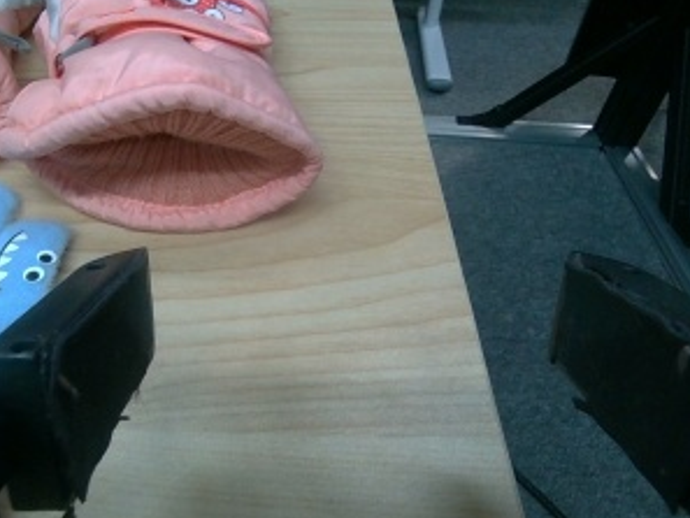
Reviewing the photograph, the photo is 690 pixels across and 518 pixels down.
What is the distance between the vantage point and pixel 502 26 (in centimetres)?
179.0

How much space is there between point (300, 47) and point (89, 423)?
23.0cm

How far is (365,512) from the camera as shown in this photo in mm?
112

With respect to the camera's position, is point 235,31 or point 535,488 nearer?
point 235,31

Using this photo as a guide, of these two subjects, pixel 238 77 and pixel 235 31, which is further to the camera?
pixel 235 31

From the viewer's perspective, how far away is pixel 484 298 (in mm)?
971

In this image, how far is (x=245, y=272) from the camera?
0.153 metres

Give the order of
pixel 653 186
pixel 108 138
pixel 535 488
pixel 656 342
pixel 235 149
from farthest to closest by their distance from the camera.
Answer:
pixel 653 186 > pixel 535 488 > pixel 235 149 > pixel 108 138 > pixel 656 342

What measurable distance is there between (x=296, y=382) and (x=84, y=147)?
0.320 feet

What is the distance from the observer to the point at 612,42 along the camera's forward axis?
3.867 feet

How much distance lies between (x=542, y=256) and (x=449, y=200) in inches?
8.92

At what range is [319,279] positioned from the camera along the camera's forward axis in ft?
0.506

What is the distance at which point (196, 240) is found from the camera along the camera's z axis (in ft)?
0.527

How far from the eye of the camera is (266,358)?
0.135 metres

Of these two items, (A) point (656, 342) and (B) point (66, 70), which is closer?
(A) point (656, 342)

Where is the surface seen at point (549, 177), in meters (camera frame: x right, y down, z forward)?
(0.478, -0.192, 1.231)

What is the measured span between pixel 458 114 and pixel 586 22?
353mm

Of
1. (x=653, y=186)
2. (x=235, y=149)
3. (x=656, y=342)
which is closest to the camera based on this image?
(x=656, y=342)

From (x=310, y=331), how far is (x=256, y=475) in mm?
41

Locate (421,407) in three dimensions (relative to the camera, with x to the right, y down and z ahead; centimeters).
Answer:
(1.9, 3.8, 13.0)

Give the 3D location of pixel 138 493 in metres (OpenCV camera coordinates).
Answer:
(-0.046, 0.052, 0.109)

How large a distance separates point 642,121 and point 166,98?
139.8 centimetres

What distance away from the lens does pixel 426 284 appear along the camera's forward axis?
0.157m
